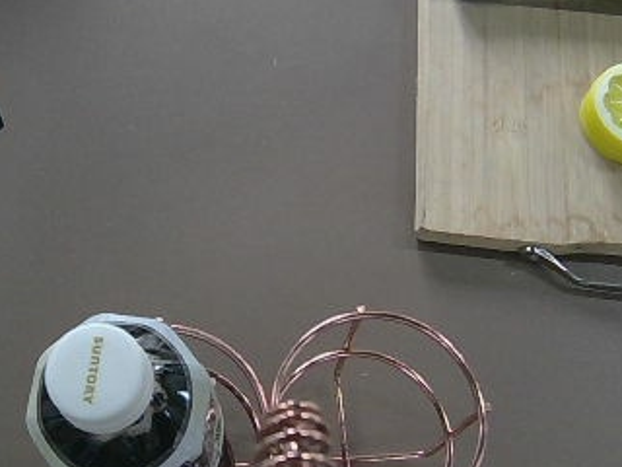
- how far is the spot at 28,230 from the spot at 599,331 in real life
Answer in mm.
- 325 mm.
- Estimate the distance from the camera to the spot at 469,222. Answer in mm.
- 518 mm.
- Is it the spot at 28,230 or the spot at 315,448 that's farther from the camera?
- The spot at 28,230.
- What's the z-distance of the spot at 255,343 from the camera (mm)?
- 489 mm.
